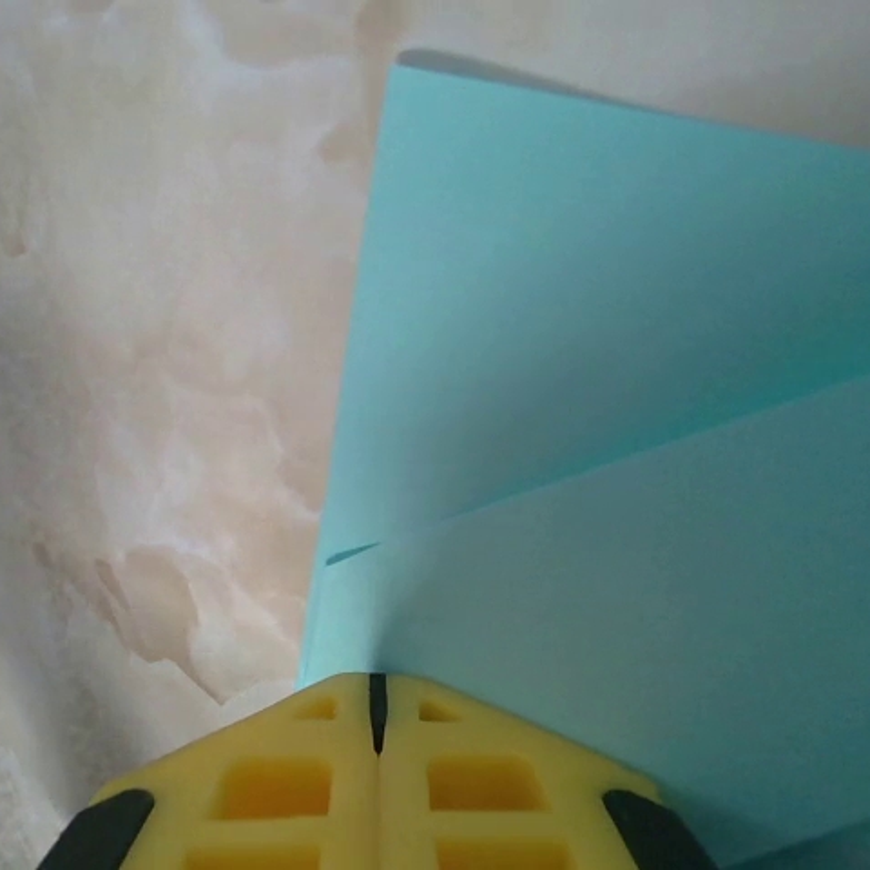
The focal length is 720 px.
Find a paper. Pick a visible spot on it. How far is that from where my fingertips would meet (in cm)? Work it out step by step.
Where the fingertips would meet: pixel (383, 712), depth ~ 9.3 cm
Paper: pixel (646, 463), depth ~ 6.3 cm
Ahead = object depth - fingertip depth = 6.3 - 9.3 = -3.0 cm
Right of the fingertips ~ 2.3 cm
Down from the fingertips ~ -3.4 cm
Total distance = sqrt(ahead**2 + right**2 + down**2) = sqrt((-3.0)**2 + 2.3**2 + (-3.4)**2) = 5.1 cm
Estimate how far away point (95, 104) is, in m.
0.109
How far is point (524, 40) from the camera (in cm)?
6.0
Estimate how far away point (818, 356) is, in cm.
5.1
